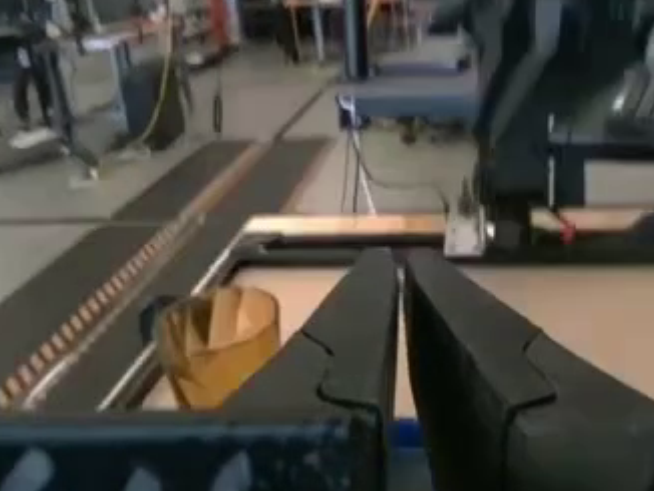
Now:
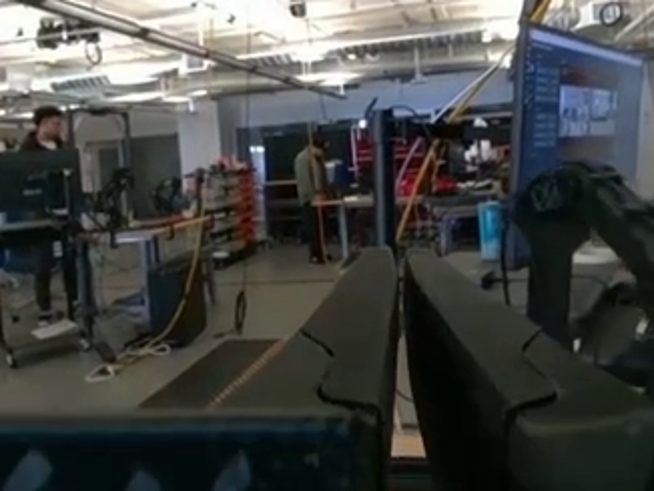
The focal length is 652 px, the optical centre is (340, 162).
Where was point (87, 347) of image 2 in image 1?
[68, 153]
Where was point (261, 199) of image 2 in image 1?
[233, 1]
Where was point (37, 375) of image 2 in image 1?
[22, 181]
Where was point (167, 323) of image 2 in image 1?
[145, 127]
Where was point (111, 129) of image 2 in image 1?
out of view
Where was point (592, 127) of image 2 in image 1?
out of view
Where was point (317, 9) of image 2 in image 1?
out of view
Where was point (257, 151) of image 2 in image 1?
out of view
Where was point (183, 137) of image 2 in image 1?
out of view
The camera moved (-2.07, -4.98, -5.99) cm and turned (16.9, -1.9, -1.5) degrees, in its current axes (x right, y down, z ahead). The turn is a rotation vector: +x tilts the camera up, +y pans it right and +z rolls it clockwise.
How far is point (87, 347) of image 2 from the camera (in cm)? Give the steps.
Match in image 1: (68, 153)
Lens distortion: small
With the camera's turn undone = (68, 153) rotated by (-16.9, 1.9, 1.5) degrees = (81, 342)
Shift in x = 81 - 87 = -6 px, too small to triangulate
Estimated depth ≈ 466.8 cm
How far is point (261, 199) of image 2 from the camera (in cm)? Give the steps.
Match in image 1: (233, 1)
Lens distortion: small
With the camera's turn undone = (233, 1) rotated by (-16.9, 1.9, 1.5) degrees = (260, 194)
Shift in y = 194 - 199 = -5 px, too small to triangulate
Estimated depth ≈ 637.0 cm
